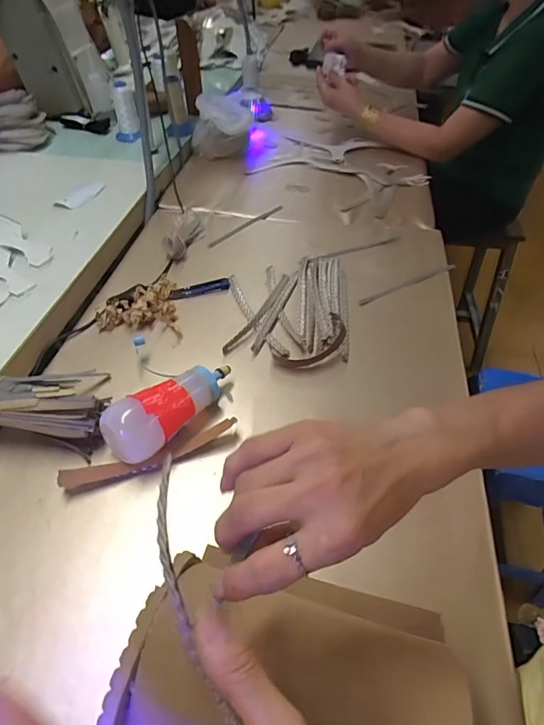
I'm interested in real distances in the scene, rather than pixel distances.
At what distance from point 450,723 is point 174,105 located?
109.0cm

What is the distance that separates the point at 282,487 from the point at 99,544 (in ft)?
0.924

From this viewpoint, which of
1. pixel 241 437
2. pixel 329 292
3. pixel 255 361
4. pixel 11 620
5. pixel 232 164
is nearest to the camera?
pixel 11 620

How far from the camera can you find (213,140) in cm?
95.2

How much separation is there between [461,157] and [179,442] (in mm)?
897

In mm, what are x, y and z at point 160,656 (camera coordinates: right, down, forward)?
(-66, 176, 266)

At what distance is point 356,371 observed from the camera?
571mm

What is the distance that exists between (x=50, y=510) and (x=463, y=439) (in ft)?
1.289

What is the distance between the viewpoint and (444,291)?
66.0 cm

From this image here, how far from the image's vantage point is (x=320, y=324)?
1.986 ft

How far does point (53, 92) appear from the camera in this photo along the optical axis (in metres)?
1.029

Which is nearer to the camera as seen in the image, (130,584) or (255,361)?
(130,584)

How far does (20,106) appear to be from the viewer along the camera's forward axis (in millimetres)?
925

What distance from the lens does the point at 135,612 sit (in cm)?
37.3

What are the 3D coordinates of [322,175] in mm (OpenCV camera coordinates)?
(108, -397, 948)

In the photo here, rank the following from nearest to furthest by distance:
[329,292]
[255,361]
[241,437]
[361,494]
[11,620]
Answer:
1. [361,494]
2. [11,620]
3. [241,437]
4. [255,361]
5. [329,292]

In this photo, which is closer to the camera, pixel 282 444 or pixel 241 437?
pixel 282 444

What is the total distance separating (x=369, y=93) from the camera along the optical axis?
4.263ft

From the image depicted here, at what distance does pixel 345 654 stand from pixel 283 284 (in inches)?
19.96

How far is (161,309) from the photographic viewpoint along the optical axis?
61.7 cm

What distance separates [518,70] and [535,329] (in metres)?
1.064

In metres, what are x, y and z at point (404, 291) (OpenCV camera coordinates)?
(0.197, -0.105, 0.663)

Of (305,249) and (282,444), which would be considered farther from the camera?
(305,249)
